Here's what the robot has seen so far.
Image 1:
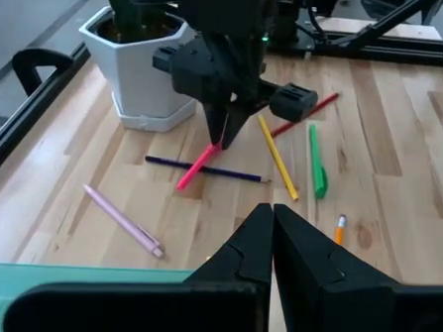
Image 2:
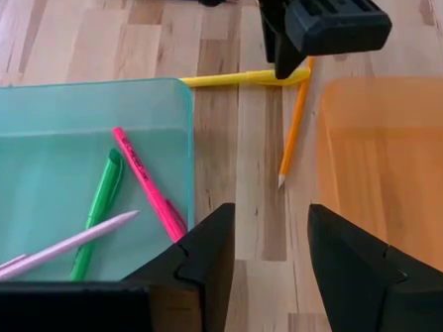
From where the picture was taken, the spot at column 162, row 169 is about 298 mm away.
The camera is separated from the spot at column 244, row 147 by 301 mm.
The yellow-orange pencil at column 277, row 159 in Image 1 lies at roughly 441 mm from the camera.
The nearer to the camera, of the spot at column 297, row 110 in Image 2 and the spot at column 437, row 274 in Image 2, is the spot at column 437, row 274 in Image 2.
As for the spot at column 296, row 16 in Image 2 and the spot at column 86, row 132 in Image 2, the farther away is the spot at column 86, row 132 in Image 2.
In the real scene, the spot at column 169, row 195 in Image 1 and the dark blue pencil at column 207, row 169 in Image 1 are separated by 62 mm, point to point.
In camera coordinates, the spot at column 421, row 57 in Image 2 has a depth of 328 mm.
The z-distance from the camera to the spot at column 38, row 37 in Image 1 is 2553 mm.
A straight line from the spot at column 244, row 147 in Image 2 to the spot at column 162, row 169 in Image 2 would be 78 mm long.
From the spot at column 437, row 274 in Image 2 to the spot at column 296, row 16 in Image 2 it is 166 mm.
